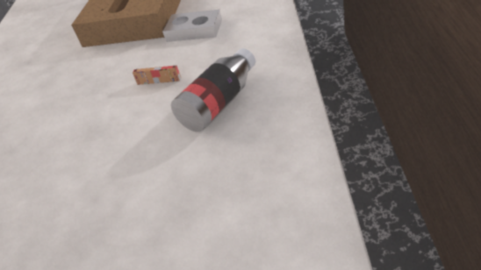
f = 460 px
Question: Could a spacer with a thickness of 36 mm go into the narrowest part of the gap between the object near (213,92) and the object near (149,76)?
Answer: yes

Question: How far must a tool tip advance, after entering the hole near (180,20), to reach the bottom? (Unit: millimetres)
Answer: 4

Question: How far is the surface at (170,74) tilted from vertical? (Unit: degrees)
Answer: 0

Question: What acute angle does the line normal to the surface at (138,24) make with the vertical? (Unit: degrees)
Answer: 90

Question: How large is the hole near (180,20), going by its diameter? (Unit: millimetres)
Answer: 28

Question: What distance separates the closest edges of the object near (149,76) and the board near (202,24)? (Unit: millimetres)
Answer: 107

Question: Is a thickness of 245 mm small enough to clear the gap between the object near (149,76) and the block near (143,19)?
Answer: no

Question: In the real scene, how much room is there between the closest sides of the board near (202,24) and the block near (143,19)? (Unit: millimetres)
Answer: 5

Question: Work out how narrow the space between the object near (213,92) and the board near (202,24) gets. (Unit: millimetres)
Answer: 116

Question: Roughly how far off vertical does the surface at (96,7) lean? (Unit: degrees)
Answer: 90

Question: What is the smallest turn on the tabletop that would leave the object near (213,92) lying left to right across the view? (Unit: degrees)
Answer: 55

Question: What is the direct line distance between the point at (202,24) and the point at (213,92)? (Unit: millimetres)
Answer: 225

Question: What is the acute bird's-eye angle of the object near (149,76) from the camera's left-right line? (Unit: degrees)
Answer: 7

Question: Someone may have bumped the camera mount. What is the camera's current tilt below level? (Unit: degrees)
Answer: 40

